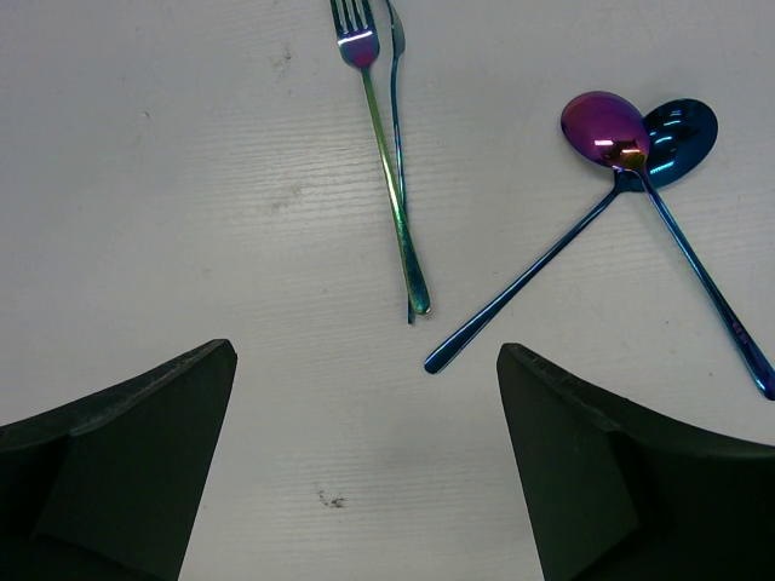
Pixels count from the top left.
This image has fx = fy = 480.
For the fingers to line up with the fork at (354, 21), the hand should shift 0.013 m to the left.
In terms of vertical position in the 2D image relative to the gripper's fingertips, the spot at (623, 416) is further down.
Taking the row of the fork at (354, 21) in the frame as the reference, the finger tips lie below it.
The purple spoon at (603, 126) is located 0.200 m from the end effector's fingertips.
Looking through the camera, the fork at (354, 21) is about 0.276 m away.
